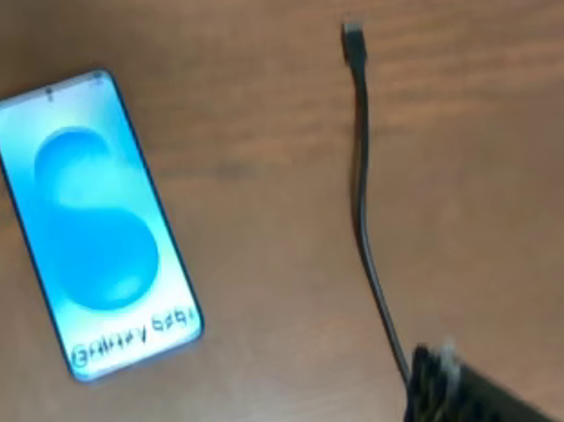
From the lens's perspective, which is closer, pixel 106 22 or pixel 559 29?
pixel 106 22

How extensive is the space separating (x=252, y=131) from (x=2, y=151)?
14.2 cm

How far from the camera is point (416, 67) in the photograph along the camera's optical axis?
1.236 feet

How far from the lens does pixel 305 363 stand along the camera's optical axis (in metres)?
0.334

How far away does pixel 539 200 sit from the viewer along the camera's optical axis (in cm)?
38.4

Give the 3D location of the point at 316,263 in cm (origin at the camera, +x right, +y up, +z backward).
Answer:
(1.7, -2.9, -34.3)

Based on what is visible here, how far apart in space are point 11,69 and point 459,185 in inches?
10.70

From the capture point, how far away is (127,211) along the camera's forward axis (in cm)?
31.1

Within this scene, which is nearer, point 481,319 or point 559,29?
point 481,319

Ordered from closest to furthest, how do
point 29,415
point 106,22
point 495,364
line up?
point 29,415, point 106,22, point 495,364

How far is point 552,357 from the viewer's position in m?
0.371

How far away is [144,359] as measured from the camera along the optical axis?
31.1cm

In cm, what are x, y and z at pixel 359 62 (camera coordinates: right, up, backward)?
(4.5, 9.0, -36.3)

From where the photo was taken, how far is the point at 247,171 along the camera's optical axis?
340mm

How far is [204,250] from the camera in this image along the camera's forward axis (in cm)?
32.8

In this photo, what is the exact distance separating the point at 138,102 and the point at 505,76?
0.229m

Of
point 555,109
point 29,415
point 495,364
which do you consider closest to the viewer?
point 29,415

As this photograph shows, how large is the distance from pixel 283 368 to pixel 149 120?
0.157 meters

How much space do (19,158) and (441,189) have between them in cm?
24.4

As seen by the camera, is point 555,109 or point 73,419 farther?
point 555,109

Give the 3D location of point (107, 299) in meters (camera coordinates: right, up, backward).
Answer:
(-0.092, -0.047, -0.302)

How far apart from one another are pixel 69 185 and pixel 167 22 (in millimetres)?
116

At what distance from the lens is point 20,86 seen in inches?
12.36
